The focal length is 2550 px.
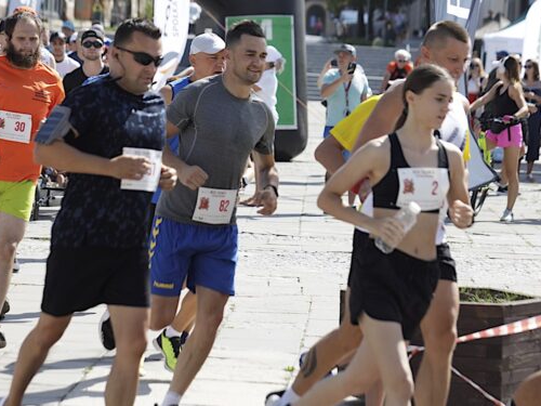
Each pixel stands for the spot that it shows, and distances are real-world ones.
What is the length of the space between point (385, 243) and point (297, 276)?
10343mm

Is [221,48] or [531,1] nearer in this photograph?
[221,48]

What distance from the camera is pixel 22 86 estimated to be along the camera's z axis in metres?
15.0

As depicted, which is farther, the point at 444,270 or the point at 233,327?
the point at 233,327

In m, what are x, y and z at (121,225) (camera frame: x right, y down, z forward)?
(-0.58, 0.09, 10.00)

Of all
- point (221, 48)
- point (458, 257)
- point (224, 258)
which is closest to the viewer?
point (224, 258)

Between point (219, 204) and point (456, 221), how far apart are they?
81.4 inches

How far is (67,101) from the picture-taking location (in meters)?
9.87

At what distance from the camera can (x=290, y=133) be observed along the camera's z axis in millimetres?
40174

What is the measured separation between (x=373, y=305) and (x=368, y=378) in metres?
0.29

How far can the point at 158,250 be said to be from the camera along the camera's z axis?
1188cm

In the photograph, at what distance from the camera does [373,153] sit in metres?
9.62

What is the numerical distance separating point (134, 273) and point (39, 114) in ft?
16.8

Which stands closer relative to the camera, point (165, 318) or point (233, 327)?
point (165, 318)

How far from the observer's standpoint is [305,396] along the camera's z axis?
9.85 meters

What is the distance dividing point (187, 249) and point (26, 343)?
1703 millimetres

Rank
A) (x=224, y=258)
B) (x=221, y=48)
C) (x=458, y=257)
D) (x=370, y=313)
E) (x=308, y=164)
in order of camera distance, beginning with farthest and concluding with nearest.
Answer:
(x=308, y=164) → (x=458, y=257) → (x=221, y=48) → (x=224, y=258) → (x=370, y=313)

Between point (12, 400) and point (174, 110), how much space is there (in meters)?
2.08

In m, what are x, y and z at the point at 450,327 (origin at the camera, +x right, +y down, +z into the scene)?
(0.72, 0.50, 10.24)

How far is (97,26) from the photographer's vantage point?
90.3ft

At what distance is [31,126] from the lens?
15.0m

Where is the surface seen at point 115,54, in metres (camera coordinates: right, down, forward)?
(-0.62, -0.59, 10.12)

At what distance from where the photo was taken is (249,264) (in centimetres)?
2074
